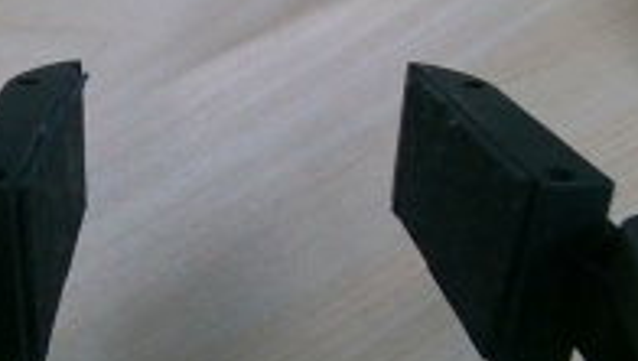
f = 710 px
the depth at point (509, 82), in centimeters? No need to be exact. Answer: Around 17cm.
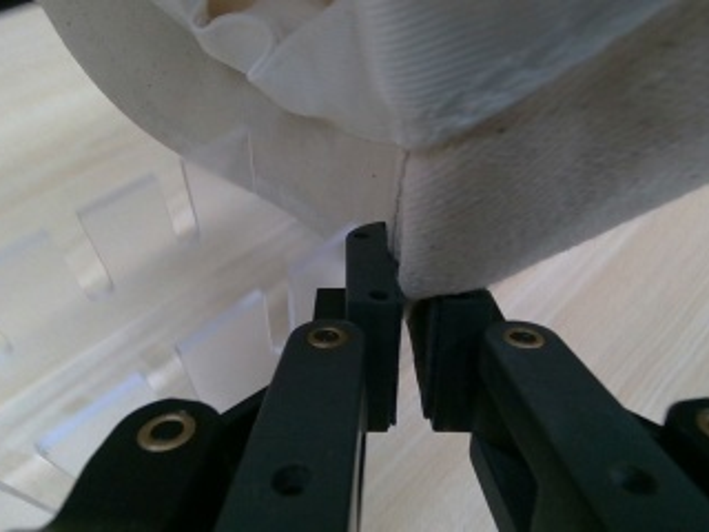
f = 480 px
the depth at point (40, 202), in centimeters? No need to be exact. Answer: Around 25cm.
